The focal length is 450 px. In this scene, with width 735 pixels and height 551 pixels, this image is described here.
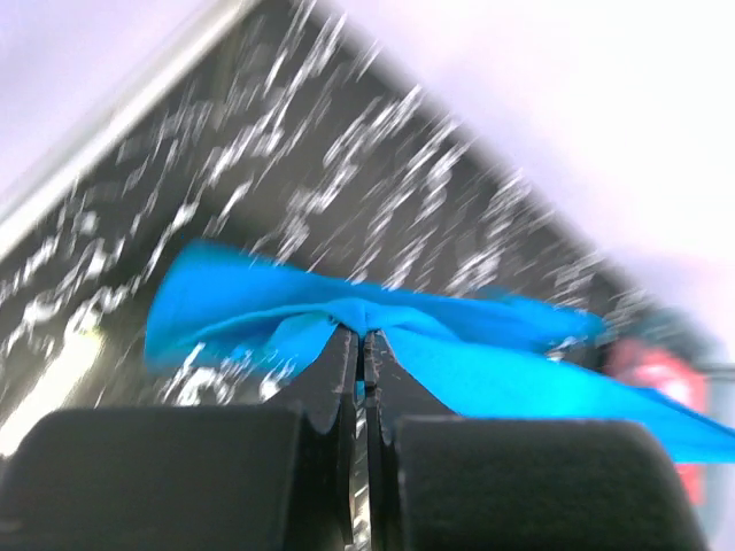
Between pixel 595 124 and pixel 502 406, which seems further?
pixel 595 124

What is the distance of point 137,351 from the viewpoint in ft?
1.641

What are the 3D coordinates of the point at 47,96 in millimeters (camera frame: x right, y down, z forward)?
(-328, -187, 452)

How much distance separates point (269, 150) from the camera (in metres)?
0.620

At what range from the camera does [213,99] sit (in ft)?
1.966

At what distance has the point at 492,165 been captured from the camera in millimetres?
801

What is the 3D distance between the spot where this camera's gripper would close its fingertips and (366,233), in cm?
52.1

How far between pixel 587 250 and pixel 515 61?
1.374ft

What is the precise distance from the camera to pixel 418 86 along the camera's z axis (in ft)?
2.398

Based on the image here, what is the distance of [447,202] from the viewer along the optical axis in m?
0.742

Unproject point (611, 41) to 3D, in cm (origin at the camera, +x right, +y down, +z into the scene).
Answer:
(29.5, -29.0, 53.9)

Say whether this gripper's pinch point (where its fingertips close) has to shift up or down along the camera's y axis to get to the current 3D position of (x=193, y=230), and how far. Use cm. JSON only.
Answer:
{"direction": "up", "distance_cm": 8.1}

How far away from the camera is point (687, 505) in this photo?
3.0cm

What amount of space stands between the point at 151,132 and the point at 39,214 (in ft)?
0.521

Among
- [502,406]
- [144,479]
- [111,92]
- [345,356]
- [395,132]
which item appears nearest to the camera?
[144,479]

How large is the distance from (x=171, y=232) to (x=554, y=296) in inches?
25.19

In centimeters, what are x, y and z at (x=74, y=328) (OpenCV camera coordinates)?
(-31.8, 5.3, 47.8)

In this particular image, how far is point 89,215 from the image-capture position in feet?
1.659

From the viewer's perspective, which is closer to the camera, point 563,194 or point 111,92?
point 111,92

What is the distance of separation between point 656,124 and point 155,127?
658mm

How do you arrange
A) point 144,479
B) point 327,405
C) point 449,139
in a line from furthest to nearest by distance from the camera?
point 449,139 → point 327,405 → point 144,479

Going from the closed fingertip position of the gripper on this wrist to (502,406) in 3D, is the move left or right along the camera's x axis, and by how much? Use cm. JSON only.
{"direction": "right", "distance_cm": 4.3}

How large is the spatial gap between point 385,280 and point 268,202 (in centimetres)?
20.0

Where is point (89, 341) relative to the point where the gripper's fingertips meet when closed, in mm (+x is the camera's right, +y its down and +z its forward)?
(-302, 48, 333)

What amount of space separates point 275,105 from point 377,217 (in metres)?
0.218

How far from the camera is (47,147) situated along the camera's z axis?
1.633 ft
